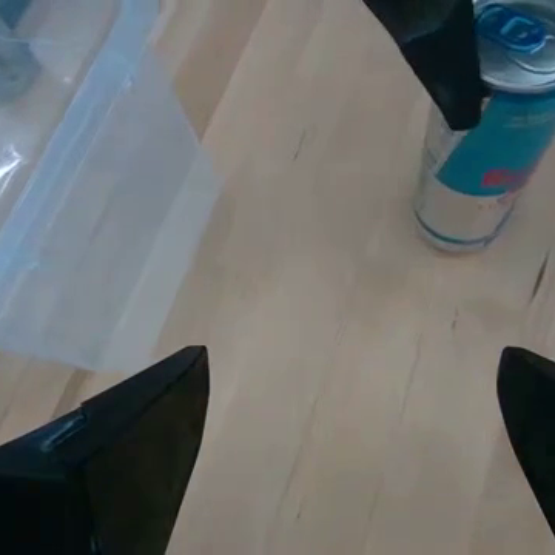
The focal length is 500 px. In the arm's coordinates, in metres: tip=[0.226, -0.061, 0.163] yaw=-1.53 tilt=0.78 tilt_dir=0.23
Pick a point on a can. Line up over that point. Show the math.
Can: at (495, 139)
Going straight down, the gripper lands at: (369, 447)
Offset right in the image ≈ 0.058 m
Offset up in the image ≈ 0.098 m
Image right, in the arm's axes = (cos(yaw), sin(yaw)) = (cos(-1.53), sin(-1.53)) = (0.041, -0.999)
Image up, in the arm's axes = (-sin(yaw), cos(yaw)) = (0.999, 0.041)
Move = offset right × image right + offset up × image up = 0.058 × (0.041, -0.999) + 0.098 × (0.999, 0.041) = (0.100, -0.054) m
New position = tip + move = (0.226, -0.061) + (0.100, -0.054) = (0.326, -0.115) m
Distance to move = √(0.100² + (-0.054)²) = 0.114 m
Already lined up (within 0.02 m)? 0.114 ≥ 0.02, so no
